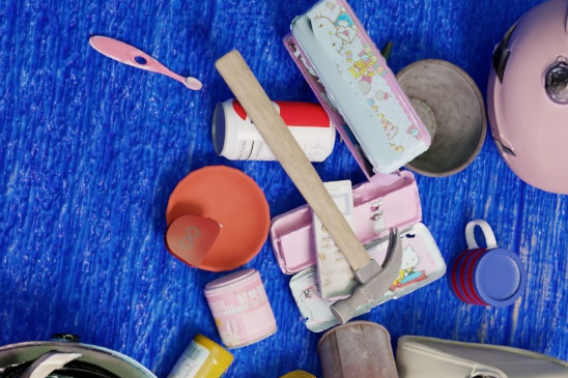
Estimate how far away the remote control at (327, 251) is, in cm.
112.1
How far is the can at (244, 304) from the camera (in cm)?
110.1
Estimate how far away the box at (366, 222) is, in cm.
116.9
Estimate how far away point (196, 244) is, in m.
1.056
